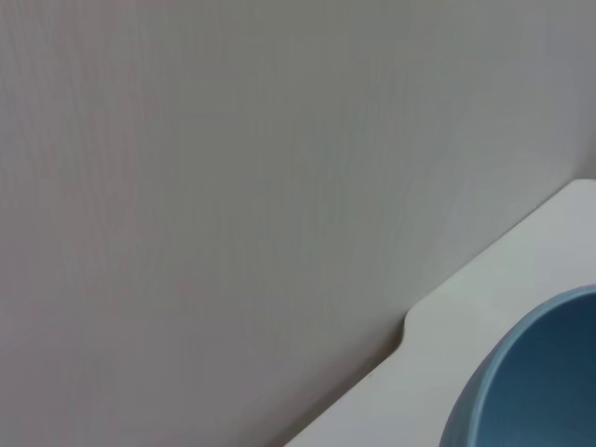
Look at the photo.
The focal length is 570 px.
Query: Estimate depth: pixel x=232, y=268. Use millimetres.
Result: 332
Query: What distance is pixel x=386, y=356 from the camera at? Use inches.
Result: 21.0
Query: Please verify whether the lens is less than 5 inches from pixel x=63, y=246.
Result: No
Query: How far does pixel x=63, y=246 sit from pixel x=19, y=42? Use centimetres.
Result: 8.7
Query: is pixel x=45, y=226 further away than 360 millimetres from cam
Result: No
